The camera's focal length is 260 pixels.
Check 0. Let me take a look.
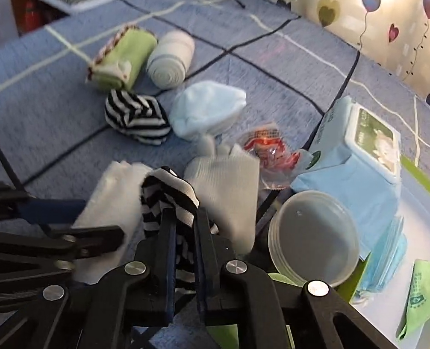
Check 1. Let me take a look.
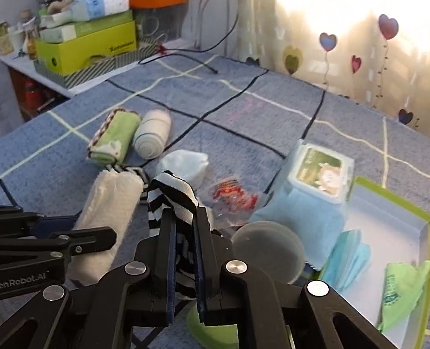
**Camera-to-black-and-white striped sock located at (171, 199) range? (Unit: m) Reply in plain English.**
In this image, the depth of the black-and-white striped sock located at (171, 199) is roughly 0.123 m.

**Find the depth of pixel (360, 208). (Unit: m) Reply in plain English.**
As far as I can tell, pixel (360, 208) is 0.334 m from the camera.

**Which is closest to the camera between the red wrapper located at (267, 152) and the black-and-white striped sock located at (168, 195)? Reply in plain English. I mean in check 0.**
Between the red wrapper located at (267, 152) and the black-and-white striped sock located at (168, 195), the one more in the foreground is the black-and-white striped sock.

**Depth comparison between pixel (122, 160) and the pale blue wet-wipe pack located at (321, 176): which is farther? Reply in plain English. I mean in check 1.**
Seen from the camera, of pixel (122, 160) and the pale blue wet-wipe pack located at (321, 176) the further one is pixel (122, 160).

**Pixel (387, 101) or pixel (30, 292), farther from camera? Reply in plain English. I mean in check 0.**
Ranking pixel (387, 101) and pixel (30, 292) by depth, the farther comes out as pixel (387, 101).

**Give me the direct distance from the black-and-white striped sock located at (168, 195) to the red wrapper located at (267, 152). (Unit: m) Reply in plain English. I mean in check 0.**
The black-and-white striped sock located at (168, 195) and the red wrapper located at (267, 152) sit about 0.133 m from each other.

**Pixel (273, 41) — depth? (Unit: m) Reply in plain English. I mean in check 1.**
The estimated depth of pixel (273, 41) from the camera is 0.631 m.

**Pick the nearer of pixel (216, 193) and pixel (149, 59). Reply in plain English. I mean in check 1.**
In the depth comparison of pixel (216, 193) and pixel (149, 59), the closer one is pixel (216, 193).

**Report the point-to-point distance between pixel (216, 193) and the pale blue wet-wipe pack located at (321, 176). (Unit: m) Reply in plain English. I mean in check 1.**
The real-world distance between pixel (216, 193) and the pale blue wet-wipe pack located at (321, 176) is approximately 0.123 m.

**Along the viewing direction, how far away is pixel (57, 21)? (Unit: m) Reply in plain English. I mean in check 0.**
Pixel (57, 21) lies at roughly 0.333 m from the camera.

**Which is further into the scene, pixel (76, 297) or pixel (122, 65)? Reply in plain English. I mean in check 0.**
Given pixel (76, 297) and pixel (122, 65), the farther one from the lens is pixel (122, 65).

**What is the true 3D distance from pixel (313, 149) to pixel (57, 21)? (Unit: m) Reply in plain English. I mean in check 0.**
Pixel (57, 21) lies at a distance from pixel (313, 149) of about 0.441 m.

